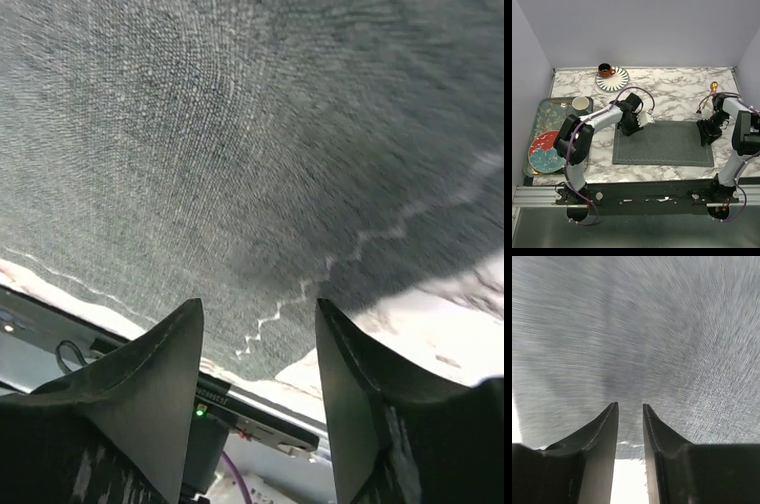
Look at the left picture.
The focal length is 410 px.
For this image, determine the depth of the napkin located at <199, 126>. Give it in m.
0.110 m.
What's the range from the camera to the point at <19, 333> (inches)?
15.3 in.
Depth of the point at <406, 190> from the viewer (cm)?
10.1 cm.
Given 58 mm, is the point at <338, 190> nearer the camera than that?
No.
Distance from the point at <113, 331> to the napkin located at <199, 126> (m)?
0.217 m.
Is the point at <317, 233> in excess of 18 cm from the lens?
No.
